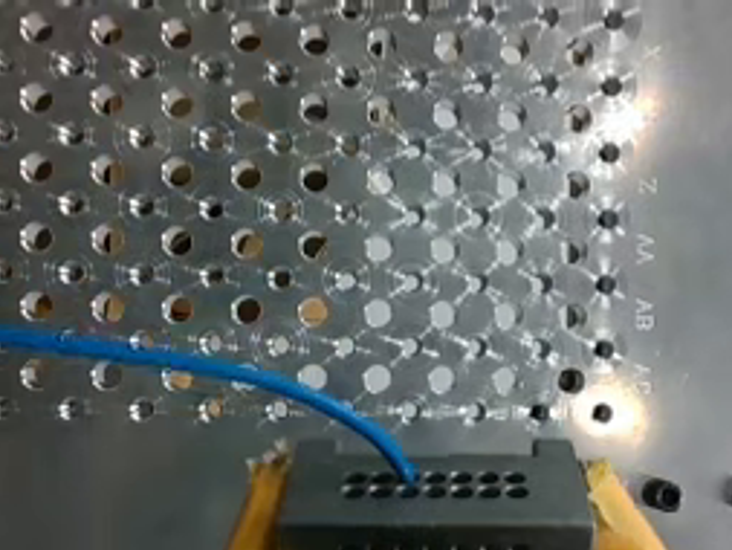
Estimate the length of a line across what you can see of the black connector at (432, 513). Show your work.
Physical size ≈ 3.9 cm
Endpoints: (282, 513), (591, 513)
Size in the image = 591 - 282 = 309 px
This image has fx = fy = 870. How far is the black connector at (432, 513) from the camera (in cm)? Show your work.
Depth = focal length · physical size / size in the image = 870 · 3.9 / 309 = 11.0 cm
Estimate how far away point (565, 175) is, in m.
0.268
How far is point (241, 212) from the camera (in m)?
0.260
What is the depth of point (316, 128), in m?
0.261
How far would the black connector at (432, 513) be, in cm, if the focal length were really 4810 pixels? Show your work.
Depth = focal length · physical size / size in the image = 4810 · 3.9 / 309 = 60.7 cm
